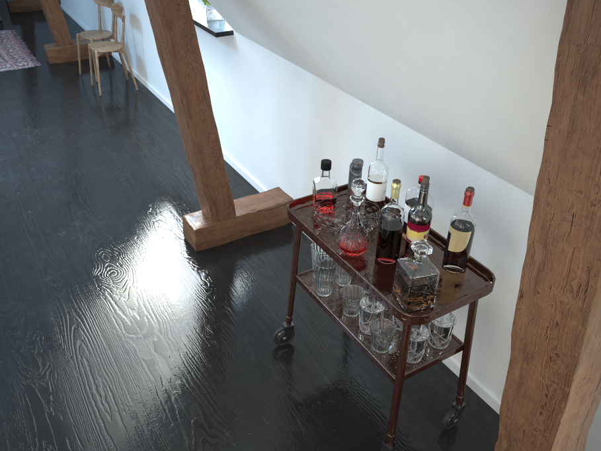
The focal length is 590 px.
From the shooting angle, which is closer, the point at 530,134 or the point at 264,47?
the point at 530,134

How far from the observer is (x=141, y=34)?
498 cm

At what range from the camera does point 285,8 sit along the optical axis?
2206 mm

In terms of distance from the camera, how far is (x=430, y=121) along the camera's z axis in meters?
2.06

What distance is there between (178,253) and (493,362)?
1716mm

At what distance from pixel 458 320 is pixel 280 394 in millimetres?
795

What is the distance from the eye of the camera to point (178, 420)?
7.53 feet

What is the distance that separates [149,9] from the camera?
2547mm

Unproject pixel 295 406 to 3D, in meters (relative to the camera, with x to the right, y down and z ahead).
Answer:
(-0.02, 0.73, 2.37)

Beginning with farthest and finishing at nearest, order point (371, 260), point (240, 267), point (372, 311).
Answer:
point (240, 267), point (372, 311), point (371, 260)

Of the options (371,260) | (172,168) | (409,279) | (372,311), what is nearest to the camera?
(409,279)

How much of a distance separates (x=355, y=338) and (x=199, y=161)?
4.29 feet

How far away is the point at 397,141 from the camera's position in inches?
96.3

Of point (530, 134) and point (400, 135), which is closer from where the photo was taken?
point (530, 134)

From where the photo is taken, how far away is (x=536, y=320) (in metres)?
1.16

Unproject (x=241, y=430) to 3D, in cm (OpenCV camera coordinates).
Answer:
(-23, 79, 227)

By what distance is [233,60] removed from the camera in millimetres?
3582

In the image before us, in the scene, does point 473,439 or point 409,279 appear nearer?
point 409,279

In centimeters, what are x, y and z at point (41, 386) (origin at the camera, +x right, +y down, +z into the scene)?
(-106, 66, 242)

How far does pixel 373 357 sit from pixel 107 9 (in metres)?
4.96

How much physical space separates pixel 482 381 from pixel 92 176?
2.76 metres

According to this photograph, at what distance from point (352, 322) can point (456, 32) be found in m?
1.20

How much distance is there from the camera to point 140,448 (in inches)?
86.3
